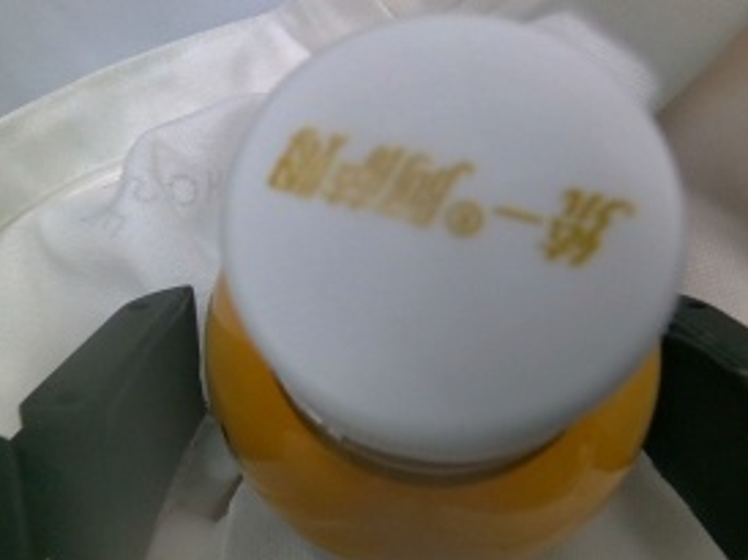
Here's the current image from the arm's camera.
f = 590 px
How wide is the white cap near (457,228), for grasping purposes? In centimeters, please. My estimate is 2.7cm.
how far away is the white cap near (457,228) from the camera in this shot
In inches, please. Looks like 1.4in.
